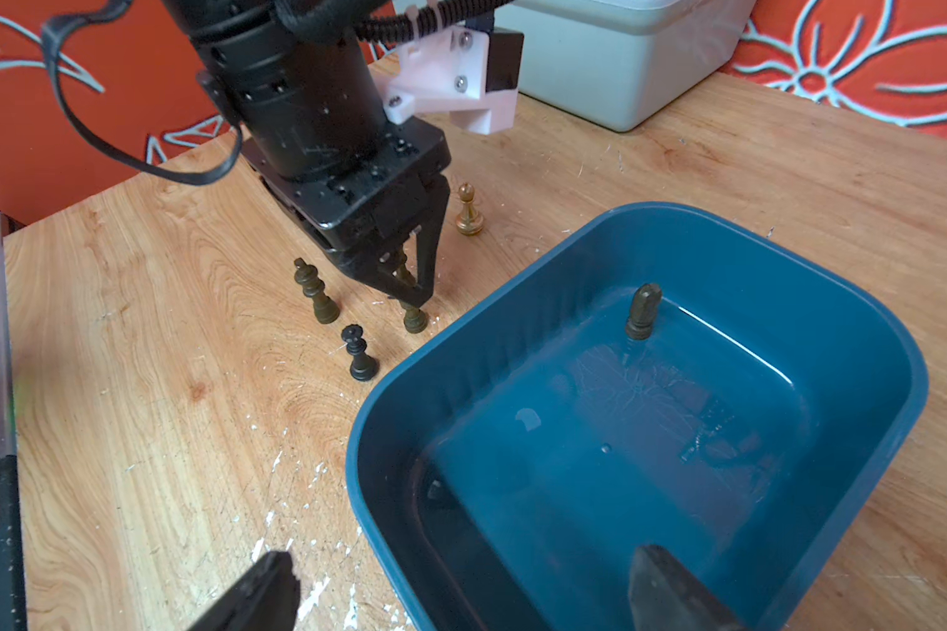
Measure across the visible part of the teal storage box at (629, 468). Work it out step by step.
Real size ≈ 24.7 cm
Edge pixels: (417, 625), (867, 293)
Size in the image = √((867 - 417)² + (625 - 293)²) = 559 px
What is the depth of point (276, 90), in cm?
15.6
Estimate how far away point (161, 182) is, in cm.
48.8
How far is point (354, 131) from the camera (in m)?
0.180
